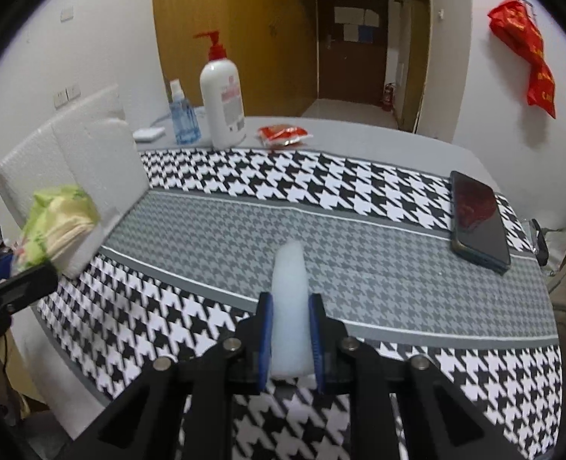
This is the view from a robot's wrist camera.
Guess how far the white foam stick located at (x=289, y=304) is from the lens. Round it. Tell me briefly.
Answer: 5in from the camera.
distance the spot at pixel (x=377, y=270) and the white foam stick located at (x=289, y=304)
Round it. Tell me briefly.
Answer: 4in or so.
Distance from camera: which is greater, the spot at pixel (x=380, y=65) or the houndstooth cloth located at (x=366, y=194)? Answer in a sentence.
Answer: The spot at pixel (x=380, y=65) is farther.
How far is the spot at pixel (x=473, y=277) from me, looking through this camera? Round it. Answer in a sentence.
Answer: It's about 6in away.
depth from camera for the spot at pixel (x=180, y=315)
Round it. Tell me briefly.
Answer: Close to 6in.
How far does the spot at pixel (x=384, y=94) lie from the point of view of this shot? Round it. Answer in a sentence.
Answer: That's 111in.
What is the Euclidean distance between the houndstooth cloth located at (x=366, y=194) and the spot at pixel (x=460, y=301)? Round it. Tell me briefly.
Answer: Estimated: 6in.
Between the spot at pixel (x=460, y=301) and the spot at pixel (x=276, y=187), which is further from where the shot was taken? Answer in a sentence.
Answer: It's the spot at pixel (x=276, y=187).
